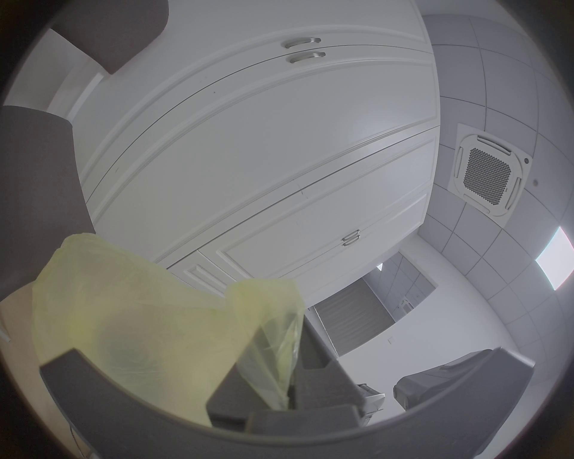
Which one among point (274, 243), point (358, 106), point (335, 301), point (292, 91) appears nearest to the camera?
point (292, 91)

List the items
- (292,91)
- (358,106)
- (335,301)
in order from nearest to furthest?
(292,91) → (358,106) → (335,301)

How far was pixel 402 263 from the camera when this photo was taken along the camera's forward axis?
10.138ft

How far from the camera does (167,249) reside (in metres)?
0.486

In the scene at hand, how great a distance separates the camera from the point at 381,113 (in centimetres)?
42.4

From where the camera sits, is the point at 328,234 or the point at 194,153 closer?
the point at 194,153

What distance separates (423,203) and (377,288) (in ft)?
17.539

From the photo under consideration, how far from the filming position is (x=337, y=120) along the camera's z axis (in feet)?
1.348

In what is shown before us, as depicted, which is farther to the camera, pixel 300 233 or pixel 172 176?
pixel 300 233

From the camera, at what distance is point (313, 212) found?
0.601 meters

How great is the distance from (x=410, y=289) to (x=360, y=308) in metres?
2.677

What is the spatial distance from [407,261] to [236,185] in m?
3.836

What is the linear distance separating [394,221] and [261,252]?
31.68 inches

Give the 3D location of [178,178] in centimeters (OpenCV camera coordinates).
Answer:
(-30.7, -14.6, 37.3)

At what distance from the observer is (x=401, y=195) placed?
0.719 m

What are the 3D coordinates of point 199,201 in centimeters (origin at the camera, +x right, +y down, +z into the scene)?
(-26.6, -8.7, 43.4)

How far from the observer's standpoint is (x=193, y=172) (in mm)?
380

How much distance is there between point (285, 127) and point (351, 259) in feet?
2.679

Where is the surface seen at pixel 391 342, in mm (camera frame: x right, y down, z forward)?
(1397, 1500, 1531)

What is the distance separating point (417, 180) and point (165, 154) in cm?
112.2

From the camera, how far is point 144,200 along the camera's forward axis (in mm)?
364

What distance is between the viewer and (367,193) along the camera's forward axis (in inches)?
24.88
